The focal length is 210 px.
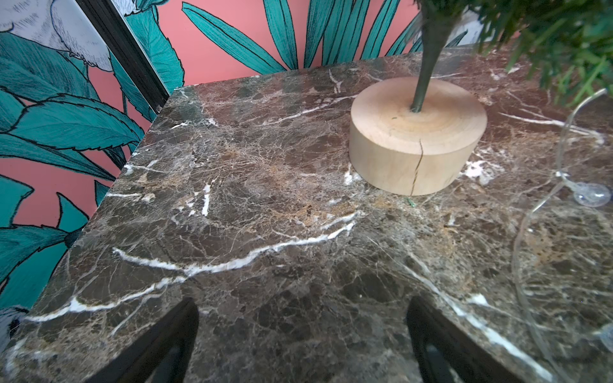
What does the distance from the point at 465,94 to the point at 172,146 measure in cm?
33.6

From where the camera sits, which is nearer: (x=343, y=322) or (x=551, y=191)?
(x=343, y=322)

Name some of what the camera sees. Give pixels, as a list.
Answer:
- string light [592, 196]

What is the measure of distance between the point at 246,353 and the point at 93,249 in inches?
7.26

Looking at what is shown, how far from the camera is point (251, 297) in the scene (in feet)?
0.529

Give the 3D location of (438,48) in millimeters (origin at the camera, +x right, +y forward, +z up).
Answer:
(94, 146, 88)

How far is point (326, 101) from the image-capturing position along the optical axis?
0.303 meters

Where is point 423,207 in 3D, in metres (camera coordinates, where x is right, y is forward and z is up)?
(0.106, 0.185, -0.018)

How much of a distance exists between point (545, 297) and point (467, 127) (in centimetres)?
11.6

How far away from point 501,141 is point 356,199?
16.1cm

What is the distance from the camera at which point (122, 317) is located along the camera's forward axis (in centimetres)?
16.6

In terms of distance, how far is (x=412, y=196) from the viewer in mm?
194

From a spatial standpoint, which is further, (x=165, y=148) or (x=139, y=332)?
(x=165, y=148)

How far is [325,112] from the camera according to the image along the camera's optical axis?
287 mm

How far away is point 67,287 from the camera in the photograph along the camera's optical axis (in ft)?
0.616

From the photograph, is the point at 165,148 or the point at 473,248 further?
the point at 165,148

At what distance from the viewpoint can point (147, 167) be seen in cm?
27.0

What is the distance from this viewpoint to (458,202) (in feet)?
0.604
